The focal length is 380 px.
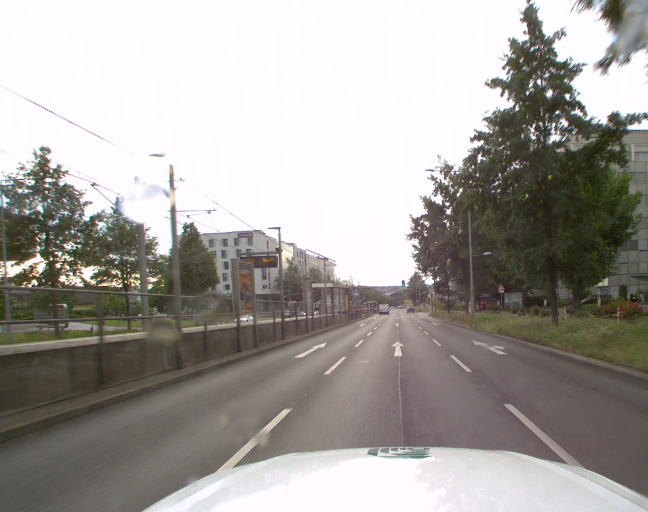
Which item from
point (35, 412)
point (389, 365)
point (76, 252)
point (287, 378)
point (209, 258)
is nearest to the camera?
point (35, 412)

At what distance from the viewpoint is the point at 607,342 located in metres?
8.56

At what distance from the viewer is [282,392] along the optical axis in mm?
6970

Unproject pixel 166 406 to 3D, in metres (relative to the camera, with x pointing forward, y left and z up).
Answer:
(6.41, 2.42, -2.38)

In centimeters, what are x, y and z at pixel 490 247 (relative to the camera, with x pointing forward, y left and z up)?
(3242, -1493, 83)

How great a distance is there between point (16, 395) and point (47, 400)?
46cm

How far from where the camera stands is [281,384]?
764 centimetres

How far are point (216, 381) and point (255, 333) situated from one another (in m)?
6.06

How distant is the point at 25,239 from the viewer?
33.0 metres

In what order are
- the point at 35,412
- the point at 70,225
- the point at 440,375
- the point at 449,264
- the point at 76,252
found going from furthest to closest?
the point at 76,252, the point at 70,225, the point at 449,264, the point at 440,375, the point at 35,412

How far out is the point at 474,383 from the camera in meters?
6.78

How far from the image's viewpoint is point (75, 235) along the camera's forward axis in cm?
3260

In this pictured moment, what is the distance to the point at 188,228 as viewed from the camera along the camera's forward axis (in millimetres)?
56565

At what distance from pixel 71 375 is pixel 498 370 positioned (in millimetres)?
8108

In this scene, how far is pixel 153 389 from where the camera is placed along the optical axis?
7814mm

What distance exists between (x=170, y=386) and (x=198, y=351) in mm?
2490

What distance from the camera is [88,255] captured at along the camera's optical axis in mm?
34722

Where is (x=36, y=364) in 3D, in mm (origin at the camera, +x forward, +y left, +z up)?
(6329, 4099, -1606)

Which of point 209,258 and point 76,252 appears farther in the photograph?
point 209,258

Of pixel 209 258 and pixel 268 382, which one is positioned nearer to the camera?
pixel 268 382

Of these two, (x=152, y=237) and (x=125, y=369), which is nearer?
(x=125, y=369)

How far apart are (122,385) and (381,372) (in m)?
5.05

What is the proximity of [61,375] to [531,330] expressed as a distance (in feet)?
51.1
